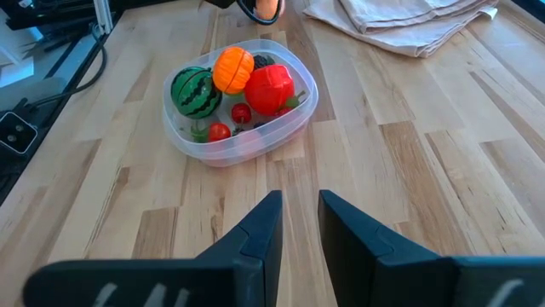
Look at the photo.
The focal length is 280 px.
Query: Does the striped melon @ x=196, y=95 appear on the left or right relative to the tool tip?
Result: Easy: left.
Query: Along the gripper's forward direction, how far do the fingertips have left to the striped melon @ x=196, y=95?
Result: The striped melon @ x=196, y=95 is 208 mm ahead.
